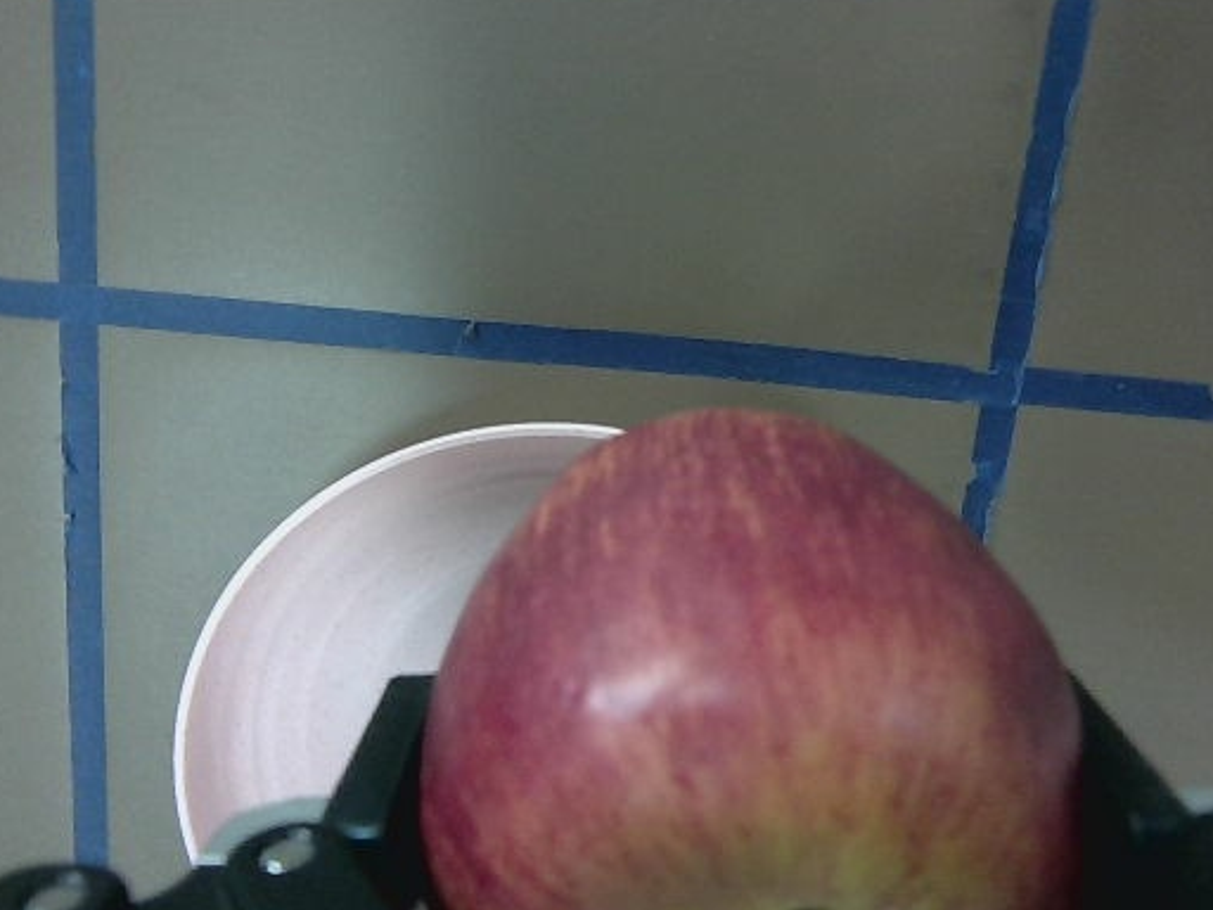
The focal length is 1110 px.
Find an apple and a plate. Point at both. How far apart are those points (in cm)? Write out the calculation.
Apple: pixel (752, 742), depth ≈ 9.7 cm
Plate: pixel (351, 593), depth ≈ 29.3 cm
Difference across the image ≈ 8.8 cm
Depth difference = 29.3 − 9.7 = 19.6 cm
Distance = √(difference across the image² + depth difference²) = √(8.8² + 19.6²) = 21.5 cm
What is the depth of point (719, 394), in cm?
28.9
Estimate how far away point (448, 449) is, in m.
0.265
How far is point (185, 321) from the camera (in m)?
0.285
